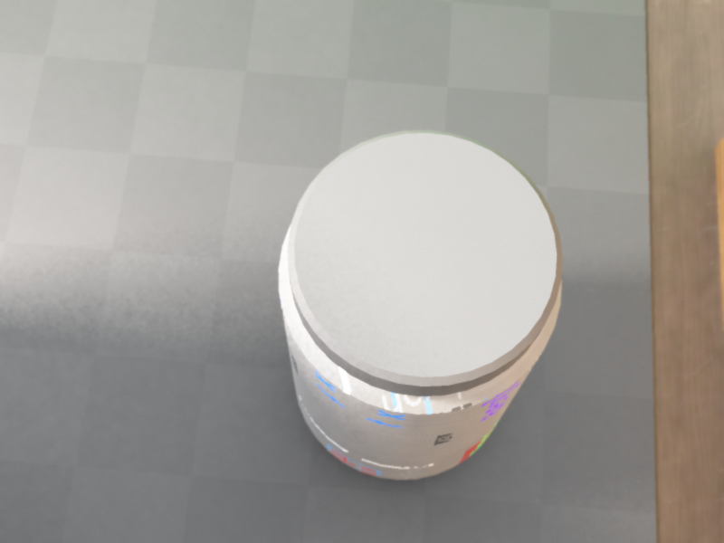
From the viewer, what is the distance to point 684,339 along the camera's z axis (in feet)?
3.491

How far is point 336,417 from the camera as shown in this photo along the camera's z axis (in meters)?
0.332

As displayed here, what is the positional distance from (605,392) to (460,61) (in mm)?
159

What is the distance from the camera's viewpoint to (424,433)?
31.7cm

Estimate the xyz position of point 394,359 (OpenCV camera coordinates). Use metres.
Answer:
(0.008, 0.023, 0.276)

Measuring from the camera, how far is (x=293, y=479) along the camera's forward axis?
39.8 cm

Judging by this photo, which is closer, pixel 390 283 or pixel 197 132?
pixel 390 283

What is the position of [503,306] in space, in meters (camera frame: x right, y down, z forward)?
(0.038, 0.009, 0.282)

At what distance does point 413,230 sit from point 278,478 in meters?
0.148

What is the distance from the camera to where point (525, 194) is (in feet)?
0.965

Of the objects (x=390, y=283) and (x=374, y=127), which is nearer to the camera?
(x=390, y=283)

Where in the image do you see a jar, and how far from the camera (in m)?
[416,299], 0.282 m

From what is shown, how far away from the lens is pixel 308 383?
326 mm

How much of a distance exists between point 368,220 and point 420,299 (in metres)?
0.027

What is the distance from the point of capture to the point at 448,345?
0.278m

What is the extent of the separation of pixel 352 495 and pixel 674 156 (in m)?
0.843

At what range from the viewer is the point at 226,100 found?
0.456m

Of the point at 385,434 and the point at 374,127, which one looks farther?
the point at 374,127
